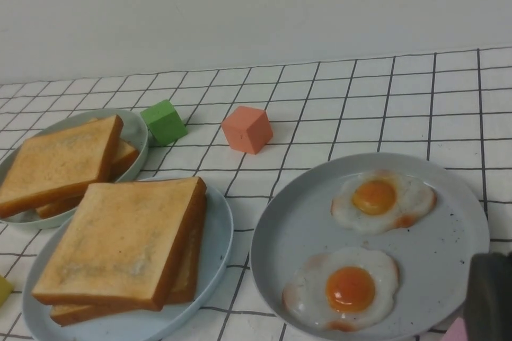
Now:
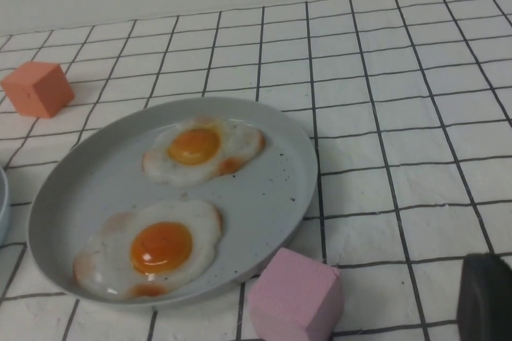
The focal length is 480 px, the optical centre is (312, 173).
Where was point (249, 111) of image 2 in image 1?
[423, 170]
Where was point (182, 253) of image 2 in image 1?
[367, 298]
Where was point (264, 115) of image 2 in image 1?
[436, 174]
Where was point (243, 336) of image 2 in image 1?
out of view
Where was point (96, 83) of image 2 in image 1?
[289, 124]
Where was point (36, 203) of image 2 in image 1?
[255, 234]
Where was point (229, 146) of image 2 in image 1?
[404, 201]
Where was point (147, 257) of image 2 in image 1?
[338, 295]
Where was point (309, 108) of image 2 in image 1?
[478, 168]
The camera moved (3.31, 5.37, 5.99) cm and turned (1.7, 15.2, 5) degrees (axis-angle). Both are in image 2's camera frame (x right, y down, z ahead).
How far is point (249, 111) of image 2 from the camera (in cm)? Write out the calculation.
Same point in image 1: (423, 170)
Lens distortion: small
With the camera's turn undone = (423, 170) rotated by (-1.7, -15.2, -5) degrees = (294, 180)
Parallax in y = 180 − 111 = 69 px
Pixels from centre = 180 − 173 = 7 px
Depth = (focal length × move down − pixels from centre × move ahead) ÷ parallax = (480 × 5.37 − 7 × 5.99) ÷ 69 = (2577.6 − 41.93) ÷ 69 = 2535.67 ÷ 69 = 36.7 cm
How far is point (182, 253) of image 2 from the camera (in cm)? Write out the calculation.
Same point in image 1: (367, 298)
Lens distortion: small
With the camera's turn undone = (367, 298) rotated by (-1.7, -15.2, -5) degrees = (250, 314)
Parallax in x = 250 − 182 = 68 px
Pixels from centre = 250 − 312 = -62 px
Depth = (focal length × move right − pixels from centre × move ahead) ÷ parallax = (480 × 3.31 − (-62) × 5.99) ÷ 68 = (1588.8 − (-371.38)) ÷ 68 = 1960.18 ÷ 68 = 28.8 cm
